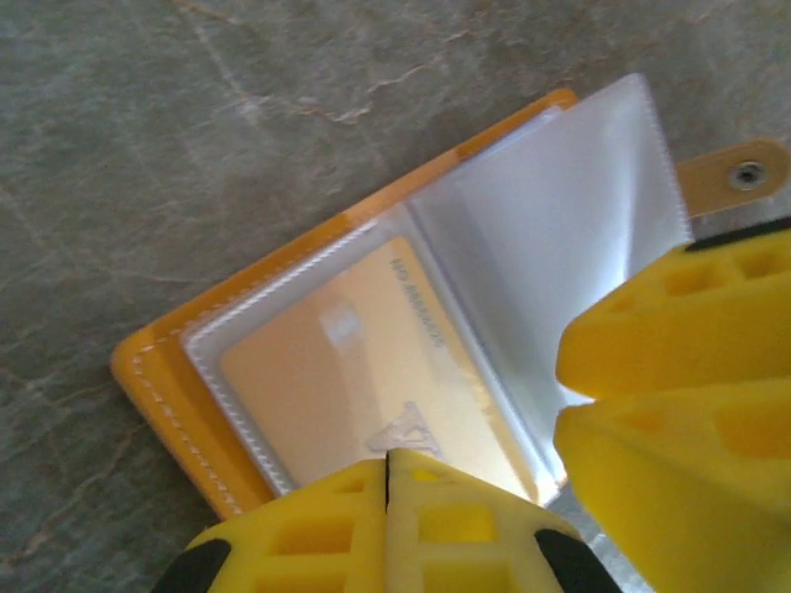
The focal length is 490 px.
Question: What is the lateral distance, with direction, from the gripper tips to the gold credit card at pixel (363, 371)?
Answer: Estimate: 0.3 inches left.

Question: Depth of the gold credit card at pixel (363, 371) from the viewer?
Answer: About 4.2 inches from the camera.

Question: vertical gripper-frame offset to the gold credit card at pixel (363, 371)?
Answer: The gold credit card at pixel (363, 371) is 0.4 inches up.

